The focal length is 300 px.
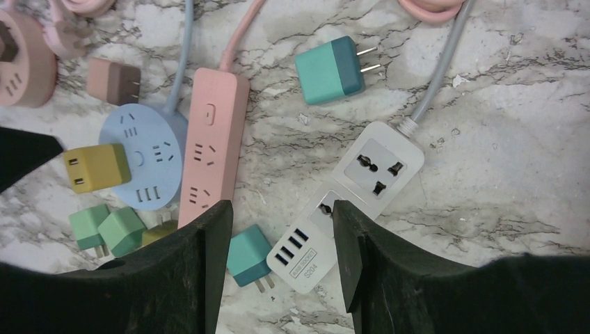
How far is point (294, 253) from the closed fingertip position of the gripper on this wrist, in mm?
121

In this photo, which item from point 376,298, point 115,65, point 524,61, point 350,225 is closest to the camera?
point 376,298

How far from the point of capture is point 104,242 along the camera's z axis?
0.354 metres

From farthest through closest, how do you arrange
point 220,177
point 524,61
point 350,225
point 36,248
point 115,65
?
1. point 36,248
2. point 115,65
3. point 220,177
4. point 524,61
5. point 350,225

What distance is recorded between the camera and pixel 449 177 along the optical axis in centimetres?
23.4

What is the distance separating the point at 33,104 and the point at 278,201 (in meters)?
0.330

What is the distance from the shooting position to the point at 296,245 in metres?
0.255

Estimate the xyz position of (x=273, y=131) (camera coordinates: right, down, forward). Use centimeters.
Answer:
(-2.2, -3.4, 27.7)

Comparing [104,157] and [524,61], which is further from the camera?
[104,157]

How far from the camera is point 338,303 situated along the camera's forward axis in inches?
11.25

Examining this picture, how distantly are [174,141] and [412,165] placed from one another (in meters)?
0.208

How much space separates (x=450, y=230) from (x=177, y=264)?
0.226 m

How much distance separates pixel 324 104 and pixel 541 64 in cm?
15.4

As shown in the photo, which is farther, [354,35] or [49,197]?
[49,197]

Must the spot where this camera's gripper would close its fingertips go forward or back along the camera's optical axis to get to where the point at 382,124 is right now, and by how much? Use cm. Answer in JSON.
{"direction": "forward", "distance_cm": 6.6}

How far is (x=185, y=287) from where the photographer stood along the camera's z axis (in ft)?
0.271

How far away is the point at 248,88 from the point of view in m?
0.272

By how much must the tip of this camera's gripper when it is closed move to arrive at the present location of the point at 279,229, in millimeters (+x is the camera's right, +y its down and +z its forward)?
(-11, 40, 143)

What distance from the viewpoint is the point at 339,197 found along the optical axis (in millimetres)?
235

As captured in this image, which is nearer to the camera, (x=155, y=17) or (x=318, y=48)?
(x=318, y=48)

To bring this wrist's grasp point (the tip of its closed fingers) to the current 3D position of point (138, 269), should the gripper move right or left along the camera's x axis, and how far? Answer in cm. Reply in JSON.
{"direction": "left", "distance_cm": 2.9}

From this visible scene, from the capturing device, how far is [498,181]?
22.4 centimetres

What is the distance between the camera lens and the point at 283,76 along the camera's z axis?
0.867 ft

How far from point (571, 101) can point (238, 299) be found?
334mm

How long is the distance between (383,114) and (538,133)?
0.355 feet

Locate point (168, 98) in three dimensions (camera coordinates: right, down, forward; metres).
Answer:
(-0.123, -0.068, 0.288)

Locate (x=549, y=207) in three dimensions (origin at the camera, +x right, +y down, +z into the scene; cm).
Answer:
(18.3, 2.7, 21.6)
